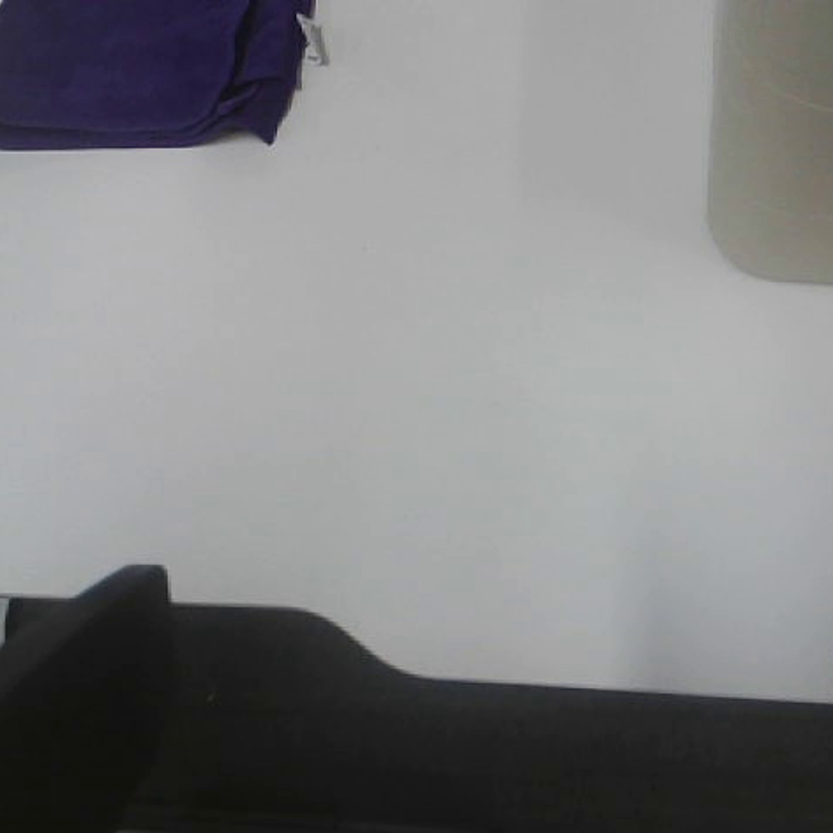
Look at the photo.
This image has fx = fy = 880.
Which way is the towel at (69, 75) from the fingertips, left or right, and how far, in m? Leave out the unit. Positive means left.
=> +0.210
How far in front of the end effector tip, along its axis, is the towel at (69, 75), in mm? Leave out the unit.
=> 378
